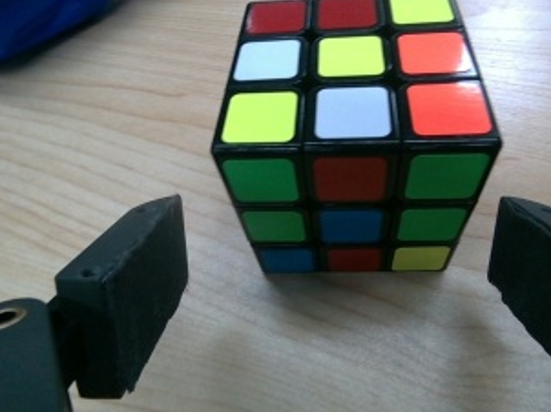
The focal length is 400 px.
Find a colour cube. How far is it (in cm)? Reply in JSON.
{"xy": [349, 130], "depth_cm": 7.7}
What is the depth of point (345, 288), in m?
0.118
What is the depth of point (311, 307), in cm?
11.6
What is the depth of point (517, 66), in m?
0.169
